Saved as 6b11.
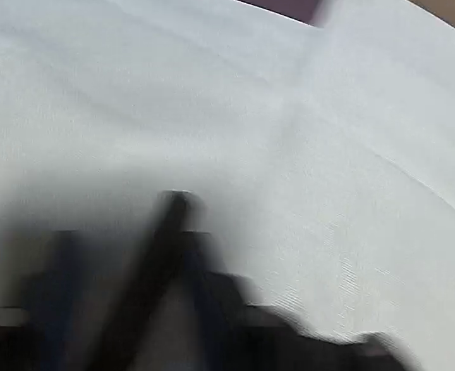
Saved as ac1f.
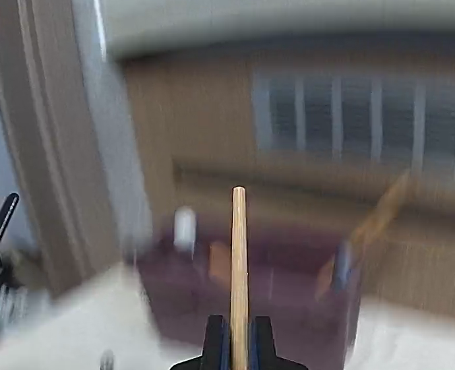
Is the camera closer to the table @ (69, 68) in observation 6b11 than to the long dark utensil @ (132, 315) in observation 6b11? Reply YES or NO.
NO
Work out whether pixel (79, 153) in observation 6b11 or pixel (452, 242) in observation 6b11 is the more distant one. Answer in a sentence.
Between pixel (79, 153) in observation 6b11 and pixel (452, 242) in observation 6b11, the more distant from the lens is pixel (452, 242) in observation 6b11.
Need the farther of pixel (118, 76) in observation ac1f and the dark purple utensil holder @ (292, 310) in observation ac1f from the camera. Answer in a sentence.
Of pixel (118, 76) in observation ac1f and the dark purple utensil holder @ (292, 310) in observation ac1f, the more remote from the camera is pixel (118, 76) in observation ac1f.
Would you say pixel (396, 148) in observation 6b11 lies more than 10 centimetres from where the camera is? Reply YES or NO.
YES
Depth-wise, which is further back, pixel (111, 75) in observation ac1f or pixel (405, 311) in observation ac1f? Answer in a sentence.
Out of pixel (111, 75) in observation ac1f and pixel (405, 311) in observation ac1f, the one further from the camera is pixel (111, 75) in observation ac1f.
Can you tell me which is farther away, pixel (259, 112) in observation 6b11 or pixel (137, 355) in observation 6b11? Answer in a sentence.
When pixel (259, 112) in observation 6b11 and pixel (137, 355) in observation 6b11 are compared by camera distance, the farther is pixel (259, 112) in observation 6b11.
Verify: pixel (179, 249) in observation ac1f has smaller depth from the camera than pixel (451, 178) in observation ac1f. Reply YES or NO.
NO
